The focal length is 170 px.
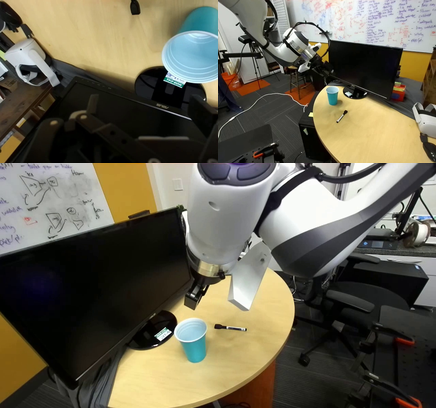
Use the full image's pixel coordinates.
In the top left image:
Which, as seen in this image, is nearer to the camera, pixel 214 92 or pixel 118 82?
pixel 214 92

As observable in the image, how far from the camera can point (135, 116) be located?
0.403 meters

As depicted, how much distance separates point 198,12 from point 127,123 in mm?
268

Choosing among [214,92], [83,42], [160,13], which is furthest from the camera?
[83,42]

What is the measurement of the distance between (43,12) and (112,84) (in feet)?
1.004

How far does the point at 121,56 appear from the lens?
475mm

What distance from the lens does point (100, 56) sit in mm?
512

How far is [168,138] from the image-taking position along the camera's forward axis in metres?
0.094

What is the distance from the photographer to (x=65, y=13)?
455 mm

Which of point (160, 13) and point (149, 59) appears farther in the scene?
point (149, 59)

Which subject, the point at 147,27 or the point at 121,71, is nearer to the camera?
the point at 147,27

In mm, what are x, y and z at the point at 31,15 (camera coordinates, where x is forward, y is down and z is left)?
(518, -204, 238)

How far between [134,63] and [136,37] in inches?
3.34

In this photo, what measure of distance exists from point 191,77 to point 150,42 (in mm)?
160

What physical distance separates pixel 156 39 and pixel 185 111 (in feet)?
0.605

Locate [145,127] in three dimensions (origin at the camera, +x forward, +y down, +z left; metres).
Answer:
(0.379, 0.106, -0.083)

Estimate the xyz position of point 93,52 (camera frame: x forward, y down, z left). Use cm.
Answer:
(51.5, -8.9, 4.7)

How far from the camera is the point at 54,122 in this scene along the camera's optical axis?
0.107 meters

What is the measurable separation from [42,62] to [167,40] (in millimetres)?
444

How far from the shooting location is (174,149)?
87 mm

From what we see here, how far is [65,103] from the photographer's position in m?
0.470

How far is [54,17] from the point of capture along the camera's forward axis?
1.582ft

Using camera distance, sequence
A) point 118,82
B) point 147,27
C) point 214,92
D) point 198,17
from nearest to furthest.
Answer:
1. point 198,17
2. point 147,27
3. point 214,92
4. point 118,82
